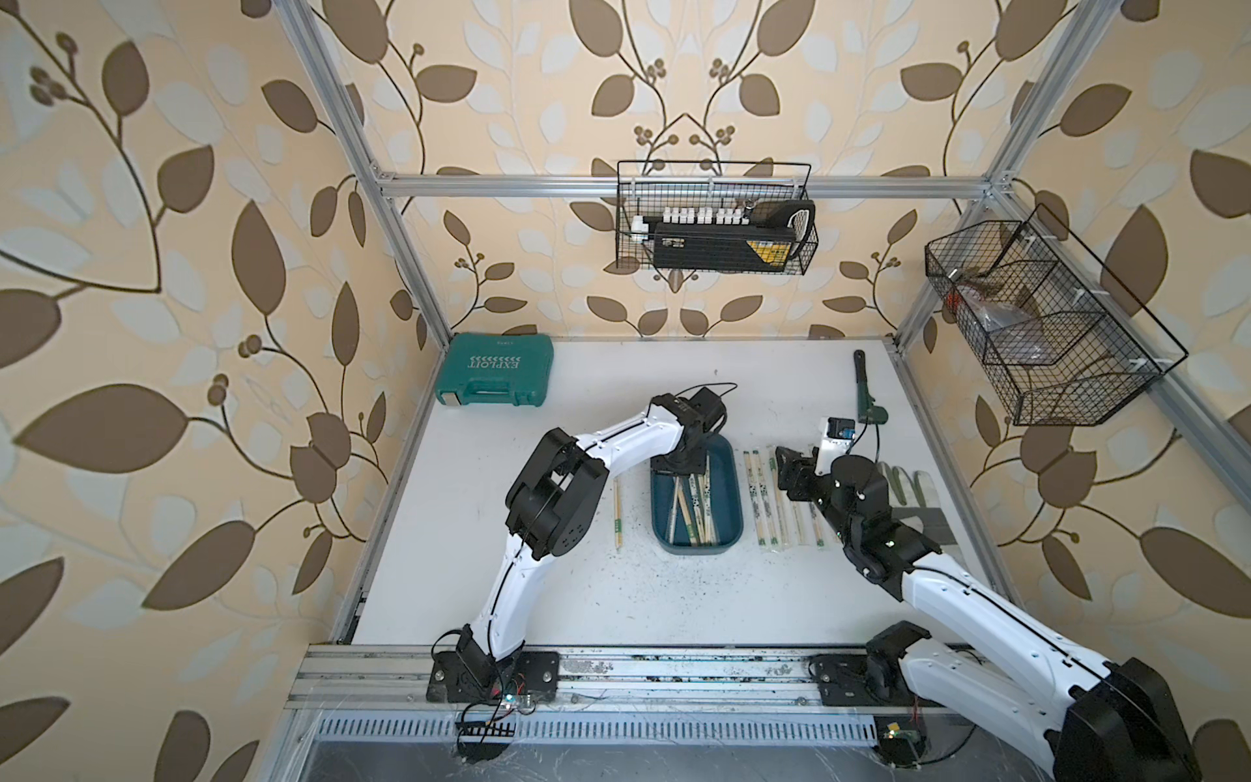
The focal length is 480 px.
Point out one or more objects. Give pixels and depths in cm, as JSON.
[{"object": "green plastic tool case", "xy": [513, 369], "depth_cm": 111.0}, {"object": "black power supply box", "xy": [678, 247], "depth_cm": 85.1}, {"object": "plastic bag in basket", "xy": [993, 313], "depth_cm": 74.6}]
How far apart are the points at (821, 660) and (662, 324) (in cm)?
79.1
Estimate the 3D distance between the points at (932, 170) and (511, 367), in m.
0.958
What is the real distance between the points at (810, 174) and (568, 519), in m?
0.756
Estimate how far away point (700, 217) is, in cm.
83.9
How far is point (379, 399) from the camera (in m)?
0.986
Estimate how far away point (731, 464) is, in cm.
93.6
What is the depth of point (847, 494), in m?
0.624
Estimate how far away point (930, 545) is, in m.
0.589
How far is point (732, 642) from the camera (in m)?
0.798
